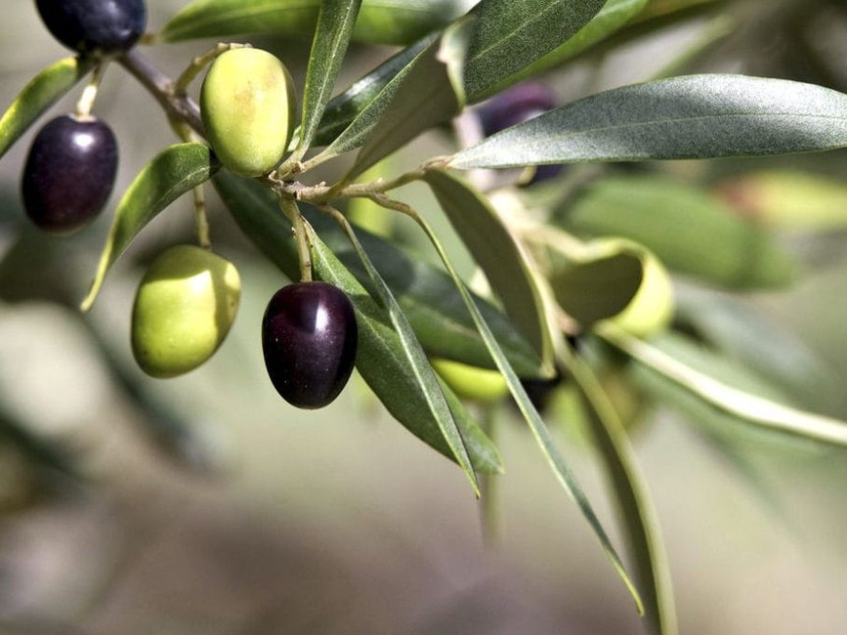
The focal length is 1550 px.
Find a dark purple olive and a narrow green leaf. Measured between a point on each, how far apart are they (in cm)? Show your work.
Dark purple olive: at (310, 342), depth ≈ 21.6 cm
Narrow green leaf: at (684, 124), depth ≈ 22.1 cm
Difference in the image plane ≈ 6.1 cm
Depth difference = 22.1 - 21.6 = 0.5 cm
Total distance = sqrt(difference in the image plane^2 + depth difference^2) = sqrt(6.1^2 + 0.5^2) = 6.1 cm
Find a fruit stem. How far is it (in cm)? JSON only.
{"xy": [299, 235], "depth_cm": 22.7}
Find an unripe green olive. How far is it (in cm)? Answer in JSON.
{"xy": [183, 310], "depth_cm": 23.8}
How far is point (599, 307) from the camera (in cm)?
27.4
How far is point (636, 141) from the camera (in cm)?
22.3
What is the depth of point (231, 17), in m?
0.273
